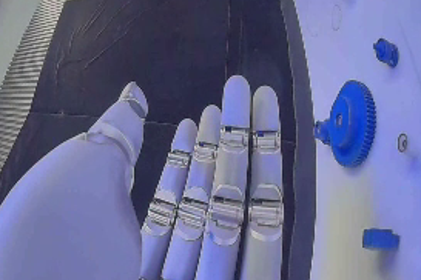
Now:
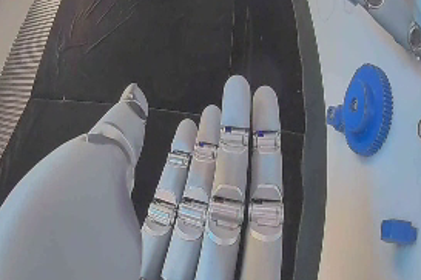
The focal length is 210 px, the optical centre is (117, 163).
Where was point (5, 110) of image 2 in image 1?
[5, 123]
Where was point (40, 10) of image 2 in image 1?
[39, 25]
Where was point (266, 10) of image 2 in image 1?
[259, 21]
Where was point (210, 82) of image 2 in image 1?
[206, 93]
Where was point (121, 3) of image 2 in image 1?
[118, 19]
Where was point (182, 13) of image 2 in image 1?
[178, 27]
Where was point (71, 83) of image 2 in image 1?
[70, 98]
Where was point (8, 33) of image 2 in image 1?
[7, 47]
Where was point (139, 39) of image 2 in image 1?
[136, 53]
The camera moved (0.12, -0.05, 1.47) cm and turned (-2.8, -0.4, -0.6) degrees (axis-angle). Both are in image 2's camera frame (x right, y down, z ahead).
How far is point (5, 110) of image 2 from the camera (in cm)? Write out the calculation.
In image 1: (5, 123)
Lens distortion: too large to triangulate
Depth by eye ≈ 126.2 cm
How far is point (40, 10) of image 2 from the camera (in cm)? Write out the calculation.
In image 1: (39, 25)
Lens distortion: too large to triangulate
Depth by eye ≈ 141.1 cm
